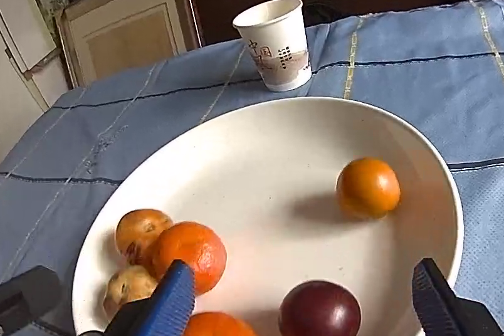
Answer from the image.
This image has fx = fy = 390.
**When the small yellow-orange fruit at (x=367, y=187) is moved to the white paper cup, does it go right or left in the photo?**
left

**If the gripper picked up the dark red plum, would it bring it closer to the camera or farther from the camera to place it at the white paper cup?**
farther

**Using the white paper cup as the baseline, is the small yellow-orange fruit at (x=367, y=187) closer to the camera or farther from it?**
closer

